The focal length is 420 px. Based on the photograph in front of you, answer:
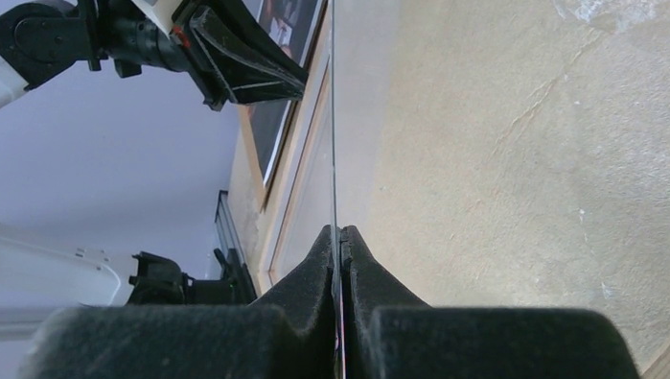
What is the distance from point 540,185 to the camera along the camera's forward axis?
0.538ft

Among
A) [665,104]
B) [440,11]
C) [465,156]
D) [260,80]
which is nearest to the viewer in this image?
[665,104]

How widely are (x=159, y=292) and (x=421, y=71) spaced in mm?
427

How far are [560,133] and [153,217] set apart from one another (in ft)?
2.561

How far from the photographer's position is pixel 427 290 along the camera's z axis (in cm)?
22.3

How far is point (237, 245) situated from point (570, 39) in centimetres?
57.8

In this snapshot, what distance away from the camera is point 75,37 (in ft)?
1.172

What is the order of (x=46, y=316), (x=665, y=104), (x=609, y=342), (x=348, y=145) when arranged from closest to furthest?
1. (x=609, y=342)
2. (x=665, y=104)
3. (x=348, y=145)
4. (x=46, y=316)

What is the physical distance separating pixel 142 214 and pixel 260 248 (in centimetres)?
36.9

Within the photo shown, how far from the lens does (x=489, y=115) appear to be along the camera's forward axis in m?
0.193

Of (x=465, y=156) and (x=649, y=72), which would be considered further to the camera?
(x=465, y=156)

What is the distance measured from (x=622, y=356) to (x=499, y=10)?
0.197m

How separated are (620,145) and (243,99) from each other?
1.071 ft

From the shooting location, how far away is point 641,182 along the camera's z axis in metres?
0.129

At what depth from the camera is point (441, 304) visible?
0.211 m

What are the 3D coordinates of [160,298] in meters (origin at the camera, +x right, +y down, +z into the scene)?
(-0.217, 0.136, 0.521)

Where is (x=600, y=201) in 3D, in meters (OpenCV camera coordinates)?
(0.092, 0.004, 0.141)

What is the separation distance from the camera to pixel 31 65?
0.361 m

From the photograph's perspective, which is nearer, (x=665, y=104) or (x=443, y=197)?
(x=665, y=104)

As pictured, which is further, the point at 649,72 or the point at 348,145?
the point at 348,145

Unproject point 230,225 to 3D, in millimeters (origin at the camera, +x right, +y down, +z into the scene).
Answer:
(-181, 63, 727)

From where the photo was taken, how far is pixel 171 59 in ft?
1.206

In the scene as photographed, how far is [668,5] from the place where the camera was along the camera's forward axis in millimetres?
127
